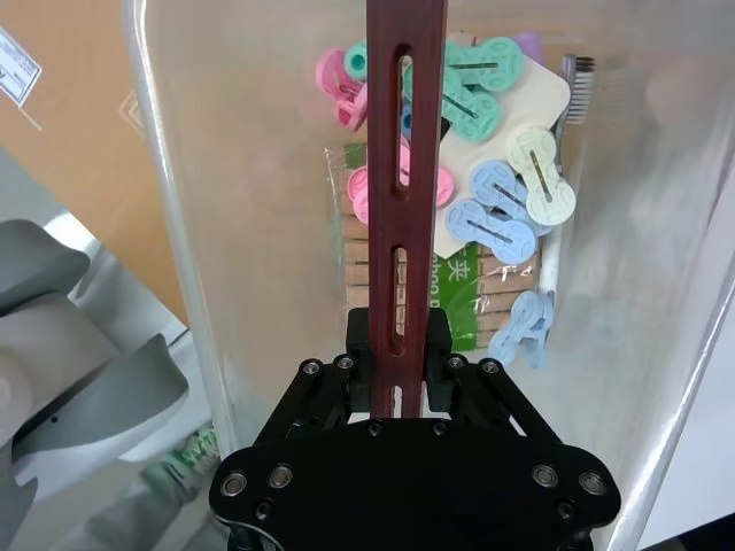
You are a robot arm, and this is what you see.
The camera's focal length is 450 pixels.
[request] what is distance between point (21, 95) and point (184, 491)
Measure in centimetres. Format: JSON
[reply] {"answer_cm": 97.2}
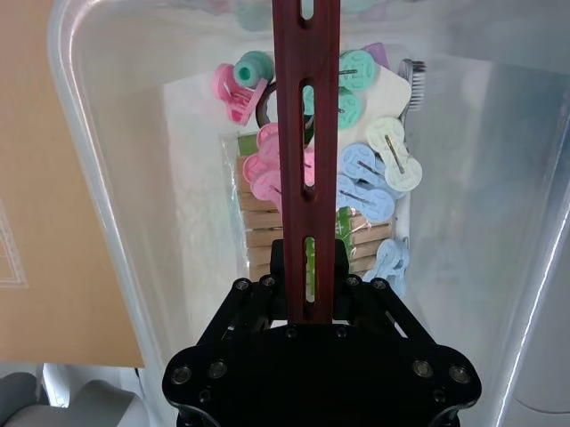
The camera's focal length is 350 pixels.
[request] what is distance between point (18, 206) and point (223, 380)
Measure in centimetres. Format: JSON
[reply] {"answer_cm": 44.7}
